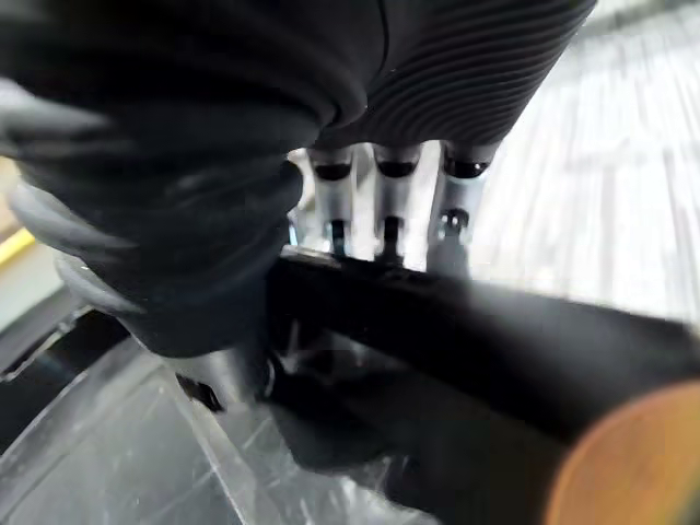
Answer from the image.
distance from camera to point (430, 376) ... 80mm
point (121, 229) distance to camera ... 54mm
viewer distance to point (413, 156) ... 132mm
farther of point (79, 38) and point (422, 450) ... point (422, 450)
